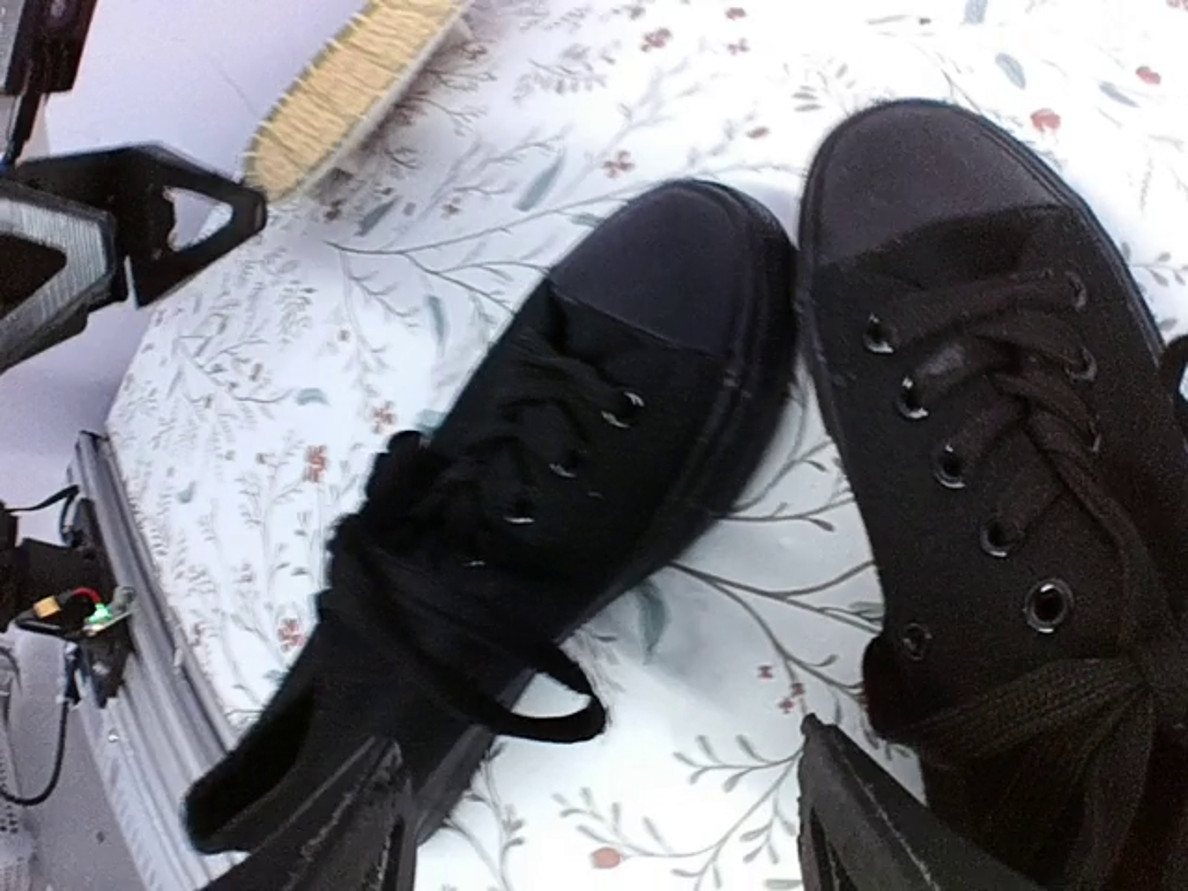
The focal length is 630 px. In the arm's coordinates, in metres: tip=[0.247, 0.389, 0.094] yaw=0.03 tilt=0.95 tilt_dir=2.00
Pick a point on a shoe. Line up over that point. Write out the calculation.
Shoe: at (613, 426)
Spot straight below the gripper: (737, 734)
Gap right in the picture ≈ -0.010 m
Gap up in the picture ≈ 0.072 m
Picture right, in the arm's axes = (cos(yaw), sin(yaw)) = (cos(0.03), sin(0.03)) = (1.000, 0.030)
Picture up, in the arm's axes = (-sin(yaw), cos(yaw)) = (-0.030, 1.000)
Move = gap right * picture right + gap up * picture up = -0.010 * (1.000, 0.030) + 0.072 * (-0.030, 1.000) = (-0.012, 0.072) m
New position = tip + move = (0.247, 0.389) + (-0.012, 0.072) = (0.235, 0.461) m
Length of the move = sqrt((-0.012)^2 + 0.072^2) = 0.073 m
Lined up before the move (within 0.02 m)? 0.073 >= 0.02, so no
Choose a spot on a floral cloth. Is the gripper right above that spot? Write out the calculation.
Floral cloth: at (336, 335)
Spot straight below the gripper: (737, 734)
Gap right in the picture ≈ -0.181 m
Gap up in the picture ≈ 0.179 m
Picture right, in the arm's axes = (cos(yaw), sin(yaw)) = (cos(0.03), sin(0.03)) = (1.000, 0.030)
Picture up, in the arm's axes = (-sin(yaw), cos(yaw)) = (-0.030, 1.000)
Move = gap right * picture right + gap up * picture up = -0.181 * (1.000, 0.030) + 0.179 * (-0.030, 1.000) = (-0.186, 0.174) m
New position = tip + move = (0.247, 0.389) + (-0.186, 0.174) = (0.061, 0.563) m
Length of the move = sqrt((-0.186)^2 + 0.174^2) = 0.255 m
Lined up (within 0.02 m)? 0.255 >= 0.02, so no
